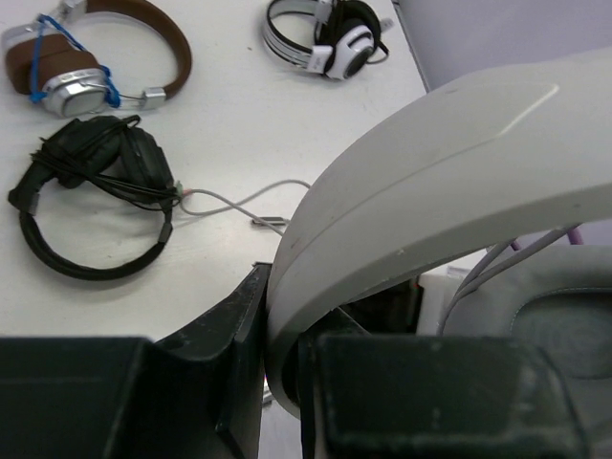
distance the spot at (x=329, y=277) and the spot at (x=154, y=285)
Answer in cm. 41.8
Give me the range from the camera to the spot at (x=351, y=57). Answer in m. 0.602
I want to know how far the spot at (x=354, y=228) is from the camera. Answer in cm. 7.7
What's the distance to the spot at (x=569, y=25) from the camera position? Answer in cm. 61.9
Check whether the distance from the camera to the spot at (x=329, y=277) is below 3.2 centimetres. No.
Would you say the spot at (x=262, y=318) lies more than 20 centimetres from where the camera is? No.
